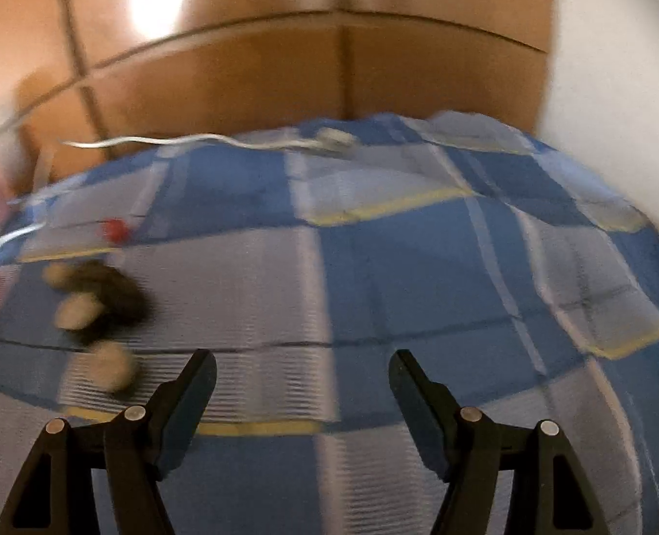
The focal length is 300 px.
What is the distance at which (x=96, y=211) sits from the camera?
0.268 m

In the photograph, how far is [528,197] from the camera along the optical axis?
0.275 meters

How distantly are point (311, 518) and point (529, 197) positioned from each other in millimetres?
347

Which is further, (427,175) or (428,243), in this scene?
(427,175)

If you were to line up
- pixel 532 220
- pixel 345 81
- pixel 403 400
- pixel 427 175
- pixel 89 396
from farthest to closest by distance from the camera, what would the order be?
1. pixel 345 81
2. pixel 427 175
3. pixel 532 220
4. pixel 89 396
5. pixel 403 400

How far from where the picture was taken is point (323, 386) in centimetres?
14.8

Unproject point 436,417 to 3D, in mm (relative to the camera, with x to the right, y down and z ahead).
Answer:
(31, 42, 73)

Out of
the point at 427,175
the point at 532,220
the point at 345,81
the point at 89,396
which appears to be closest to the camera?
the point at 89,396

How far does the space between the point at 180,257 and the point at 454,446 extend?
8.80 inches

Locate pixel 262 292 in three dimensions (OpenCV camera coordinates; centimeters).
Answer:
(-4.4, 1.7, 19.3)

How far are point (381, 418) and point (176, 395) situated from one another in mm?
102

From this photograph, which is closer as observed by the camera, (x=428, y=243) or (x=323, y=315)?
(x=323, y=315)

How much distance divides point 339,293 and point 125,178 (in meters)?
0.330

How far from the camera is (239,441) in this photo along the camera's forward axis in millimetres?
125

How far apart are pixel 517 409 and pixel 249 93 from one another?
453mm

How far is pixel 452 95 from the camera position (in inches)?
15.49

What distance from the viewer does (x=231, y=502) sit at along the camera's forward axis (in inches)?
4.01

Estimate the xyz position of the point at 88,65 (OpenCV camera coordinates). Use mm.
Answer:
(-348, -309, 255)

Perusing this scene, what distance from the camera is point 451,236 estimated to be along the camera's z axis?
214mm

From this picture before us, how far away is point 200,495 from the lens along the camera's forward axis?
10.2 cm

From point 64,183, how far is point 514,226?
599mm

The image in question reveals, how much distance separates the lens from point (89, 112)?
0.308 meters

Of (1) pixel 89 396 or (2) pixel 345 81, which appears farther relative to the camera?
(2) pixel 345 81
